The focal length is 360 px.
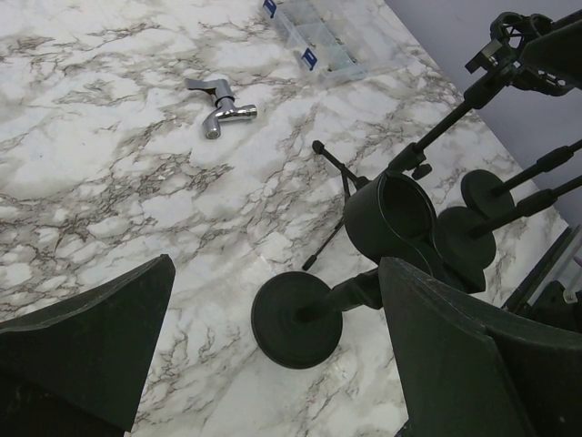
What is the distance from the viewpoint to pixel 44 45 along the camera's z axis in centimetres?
43.8

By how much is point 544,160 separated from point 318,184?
0.345 m

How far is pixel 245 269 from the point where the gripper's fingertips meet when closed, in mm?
274

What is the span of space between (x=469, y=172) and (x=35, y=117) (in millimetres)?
652

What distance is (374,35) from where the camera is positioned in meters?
0.716

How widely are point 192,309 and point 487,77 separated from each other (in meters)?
0.356

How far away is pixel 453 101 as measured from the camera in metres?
0.725

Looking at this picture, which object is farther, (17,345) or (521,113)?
(521,113)

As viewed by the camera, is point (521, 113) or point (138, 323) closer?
point (138, 323)

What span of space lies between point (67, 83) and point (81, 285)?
255mm

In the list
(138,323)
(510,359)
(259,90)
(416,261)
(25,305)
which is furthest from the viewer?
(259,90)

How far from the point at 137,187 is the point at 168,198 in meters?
0.036

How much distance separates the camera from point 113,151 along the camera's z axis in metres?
0.416

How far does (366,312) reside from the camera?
1.485 ft

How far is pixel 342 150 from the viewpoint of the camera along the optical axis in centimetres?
55.3

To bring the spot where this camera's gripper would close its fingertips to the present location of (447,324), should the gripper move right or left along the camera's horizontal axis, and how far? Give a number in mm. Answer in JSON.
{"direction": "right", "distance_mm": 44}

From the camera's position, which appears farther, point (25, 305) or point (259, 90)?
point (259, 90)

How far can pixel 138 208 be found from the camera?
0.400 meters

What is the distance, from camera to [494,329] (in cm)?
7.4

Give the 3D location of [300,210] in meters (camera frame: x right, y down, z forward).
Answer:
(0.010, -0.016, 0.478)

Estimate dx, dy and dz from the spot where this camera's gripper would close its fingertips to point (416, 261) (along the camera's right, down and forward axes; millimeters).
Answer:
(81, 5, 65)

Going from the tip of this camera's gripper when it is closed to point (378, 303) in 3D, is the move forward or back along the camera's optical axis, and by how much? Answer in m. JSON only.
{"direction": "forward", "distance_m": 0.099}

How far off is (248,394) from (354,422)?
4.90 inches

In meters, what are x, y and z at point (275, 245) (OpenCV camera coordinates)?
(-0.023, 0.028, 0.443)

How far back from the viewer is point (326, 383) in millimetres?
397

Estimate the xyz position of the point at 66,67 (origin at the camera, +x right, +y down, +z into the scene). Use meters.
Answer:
(-0.282, -0.193, 0.438)

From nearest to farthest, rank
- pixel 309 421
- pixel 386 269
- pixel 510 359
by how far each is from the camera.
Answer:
1. pixel 510 359
2. pixel 386 269
3. pixel 309 421
